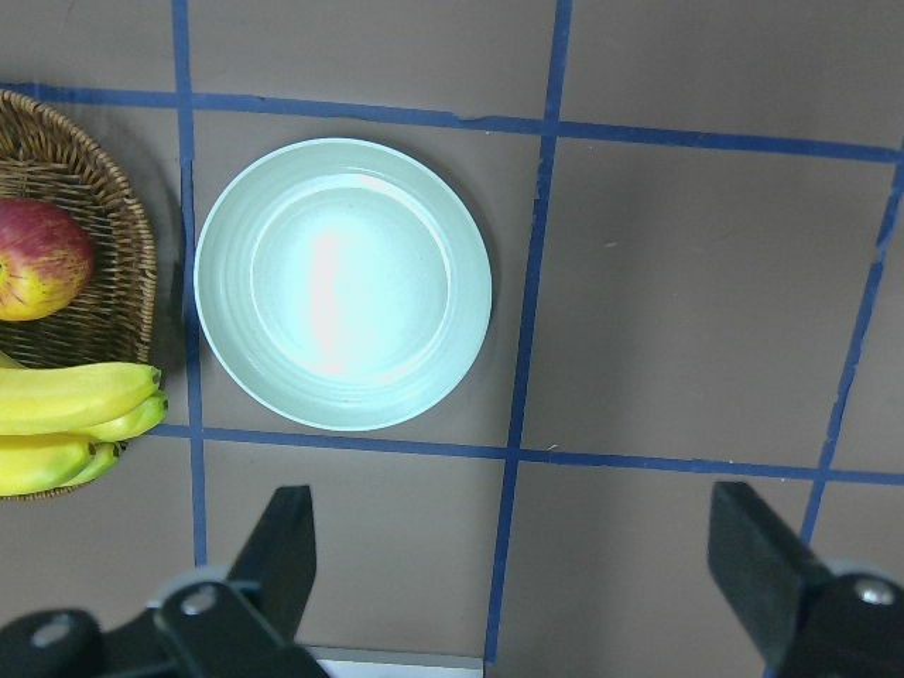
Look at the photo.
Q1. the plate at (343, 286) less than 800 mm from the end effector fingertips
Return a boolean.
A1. True

